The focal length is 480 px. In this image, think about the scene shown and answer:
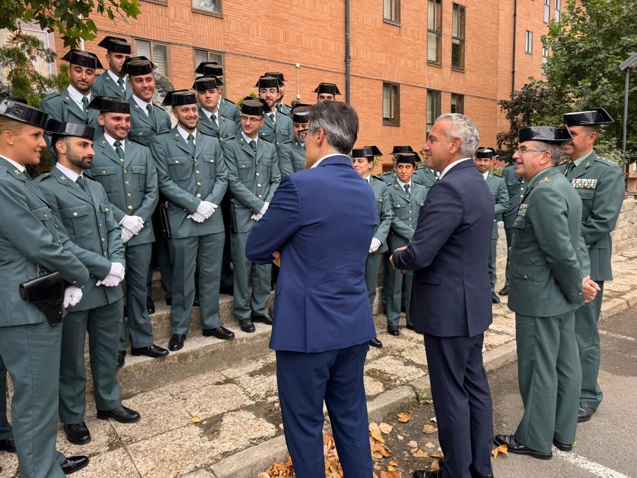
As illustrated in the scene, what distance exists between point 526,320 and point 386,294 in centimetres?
259

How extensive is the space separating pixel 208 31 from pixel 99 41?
2.69 meters

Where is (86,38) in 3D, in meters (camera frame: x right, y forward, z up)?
(-2.20, 4.54, 1.90)

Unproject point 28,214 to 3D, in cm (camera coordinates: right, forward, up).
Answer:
(-156, 257, 13)

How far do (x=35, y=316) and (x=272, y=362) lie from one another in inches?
97.2

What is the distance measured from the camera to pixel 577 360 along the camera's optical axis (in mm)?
3408

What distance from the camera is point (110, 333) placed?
11.4 ft

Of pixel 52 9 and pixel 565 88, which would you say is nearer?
pixel 52 9

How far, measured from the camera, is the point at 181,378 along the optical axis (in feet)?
14.1

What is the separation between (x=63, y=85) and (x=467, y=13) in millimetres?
17210

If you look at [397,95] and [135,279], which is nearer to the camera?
[135,279]

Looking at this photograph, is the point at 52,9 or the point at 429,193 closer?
the point at 429,193

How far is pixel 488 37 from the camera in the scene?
63.1 ft

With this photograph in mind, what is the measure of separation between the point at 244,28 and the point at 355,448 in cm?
1144

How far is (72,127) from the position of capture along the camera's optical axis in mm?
3174

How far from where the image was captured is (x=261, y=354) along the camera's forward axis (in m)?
4.84

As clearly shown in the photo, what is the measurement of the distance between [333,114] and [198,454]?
2.37m

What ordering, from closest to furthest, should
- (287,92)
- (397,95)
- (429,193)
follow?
(429,193)
(287,92)
(397,95)

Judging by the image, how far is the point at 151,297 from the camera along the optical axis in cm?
503

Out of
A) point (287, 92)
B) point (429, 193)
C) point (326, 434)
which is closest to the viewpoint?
point (429, 193)

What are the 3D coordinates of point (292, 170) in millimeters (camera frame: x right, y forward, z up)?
(-312, 5762, 829)

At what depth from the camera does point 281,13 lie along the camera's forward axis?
12469mm

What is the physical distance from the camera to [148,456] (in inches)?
123
